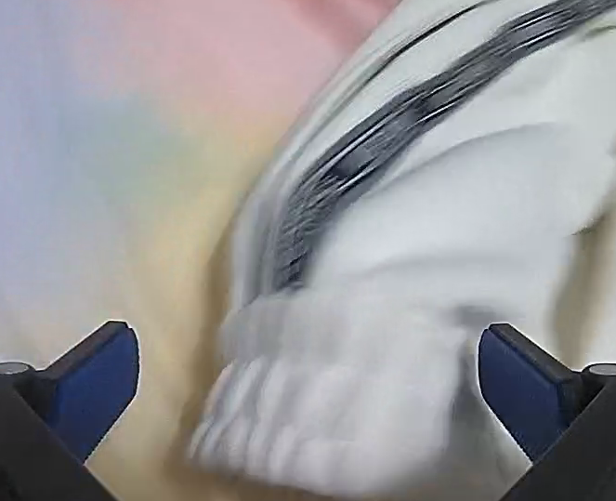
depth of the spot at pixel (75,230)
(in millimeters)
Around 231 mm.

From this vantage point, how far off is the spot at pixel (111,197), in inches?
Around 9.6 in.

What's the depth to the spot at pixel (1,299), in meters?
Around 0.209 m.

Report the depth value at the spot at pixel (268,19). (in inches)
Around 12.7 in.

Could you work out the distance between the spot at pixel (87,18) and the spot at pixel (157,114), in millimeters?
Around 62 mm.

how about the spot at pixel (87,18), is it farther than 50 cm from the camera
No.

